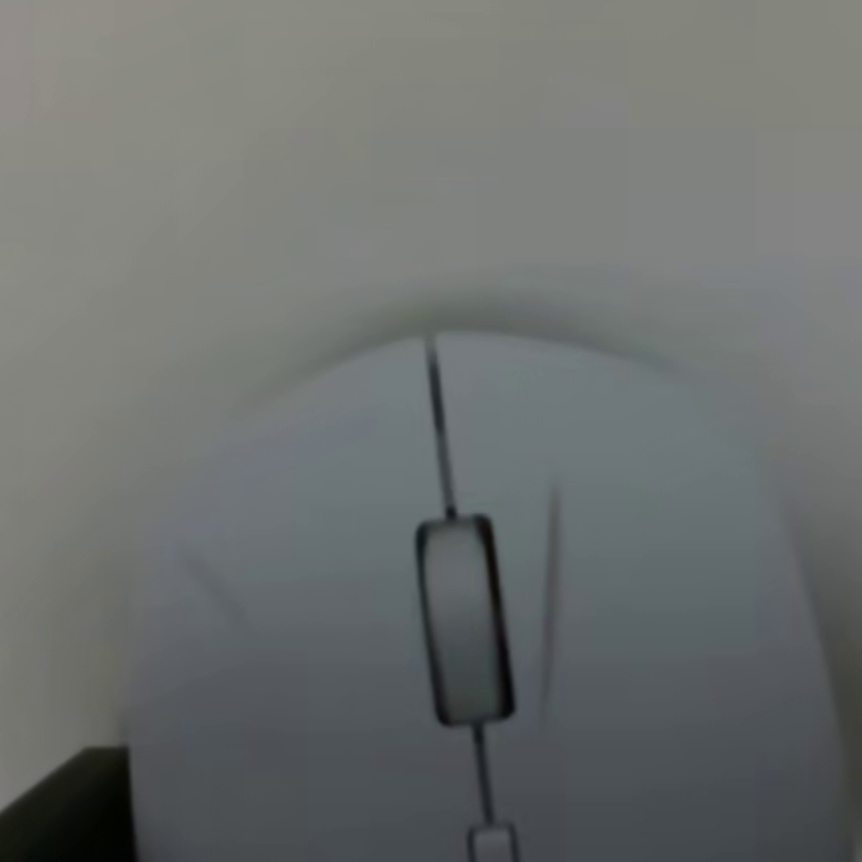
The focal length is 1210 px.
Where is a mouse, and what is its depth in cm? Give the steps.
Pixel: (484, 696)
Opposite edges: (131, 646), (820, 646)
Size in the image = 820 - 131 = 689 px
Real size ≈ 5.6 cm
Depth = focal length · real size / size in the image = 1210 · 5.6 / 689 = 9.8 cm
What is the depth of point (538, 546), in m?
0.099
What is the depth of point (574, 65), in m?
0.103
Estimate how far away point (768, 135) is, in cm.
10.6
